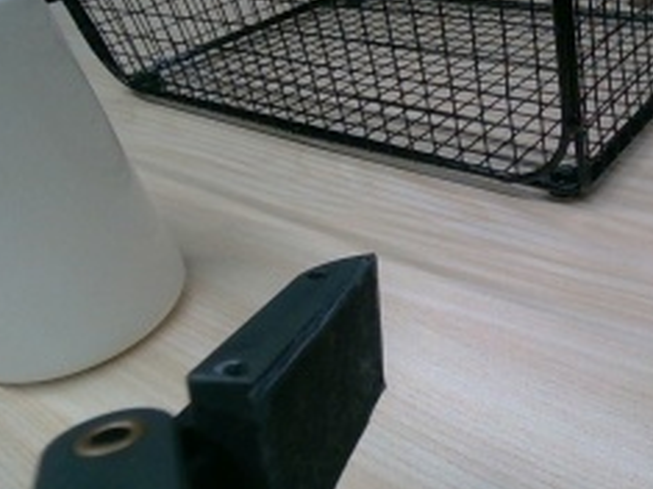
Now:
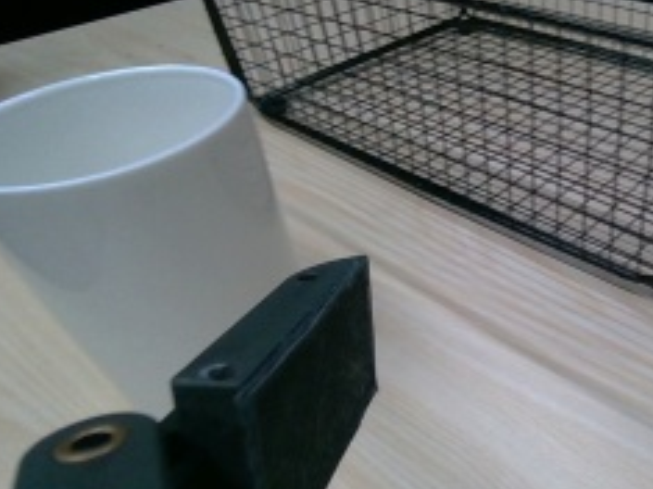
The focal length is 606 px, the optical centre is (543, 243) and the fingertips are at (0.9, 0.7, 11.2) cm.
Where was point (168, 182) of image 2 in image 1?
out of view
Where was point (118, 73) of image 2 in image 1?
out of view
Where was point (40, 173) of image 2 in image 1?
out of view
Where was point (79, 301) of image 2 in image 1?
out of view
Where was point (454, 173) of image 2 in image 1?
[333, 116]
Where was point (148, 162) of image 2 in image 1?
out of view
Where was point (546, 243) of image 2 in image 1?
[427, 162]
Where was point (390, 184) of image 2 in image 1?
[269, 137]
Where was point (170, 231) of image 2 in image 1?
out of view
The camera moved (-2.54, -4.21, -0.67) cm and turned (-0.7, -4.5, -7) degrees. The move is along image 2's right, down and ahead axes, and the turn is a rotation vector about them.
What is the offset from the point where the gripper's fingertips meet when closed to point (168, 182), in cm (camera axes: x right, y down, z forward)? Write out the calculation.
In image 1: out of view, so can't triangulate
Depth by eye ≈ 14.5 cm
Right of the camera = (x − centre x) × depth / focal length = (168 − 543) × 14.5 / 606 = -9.0 cm
Down from the camera = (y − centre y) × depth / focal length = (182 − 243) × 14.5 / 606 = -1.5 cm
Offset = (right, down, depth) − fingertips = (-9.0, -1.5, 14.5) − (0.9, 0.7, 11.2) = (-9.9, -2.2, 3.3) cm
Between the fingers? no
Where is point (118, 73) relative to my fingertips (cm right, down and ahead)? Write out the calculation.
In image 1: out of view, so can't triangulate
Depth by eye ≈ 18.6 cm
Right of the camera ≈ -13.2 cm
Down from the camera ≈ -5.3 cm
Offset = (right, down, depth) − fingertips = (-13.2, -5.3, 18.6) − (0.9, 0.7, 11.2) = (-14.1, -6.0, 7.4) cm
Between the fingers? no
